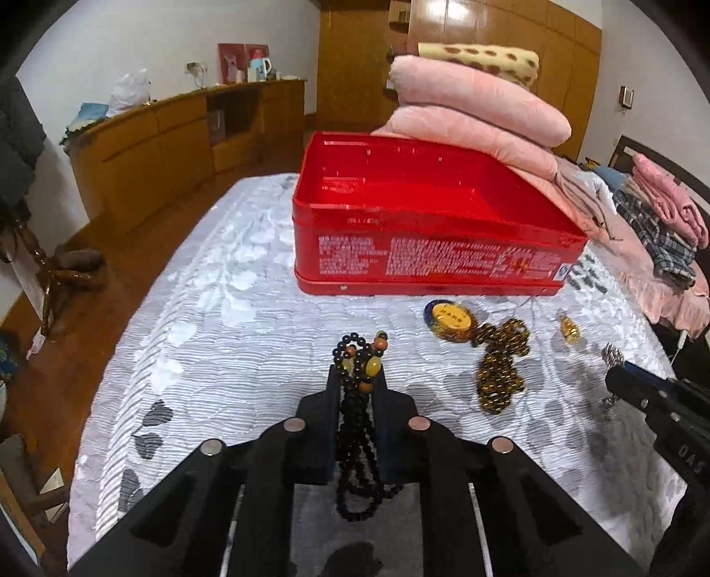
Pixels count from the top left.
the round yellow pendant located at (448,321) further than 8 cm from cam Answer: Yes
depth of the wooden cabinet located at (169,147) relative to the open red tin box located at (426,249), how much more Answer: 86.6 cm
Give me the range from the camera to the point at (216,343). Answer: 15.4 cm
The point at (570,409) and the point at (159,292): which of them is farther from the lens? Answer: The point at (159,292)
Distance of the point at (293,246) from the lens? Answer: 22.8 cm
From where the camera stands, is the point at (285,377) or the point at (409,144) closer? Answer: The point at (285,377)
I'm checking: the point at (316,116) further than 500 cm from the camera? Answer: No
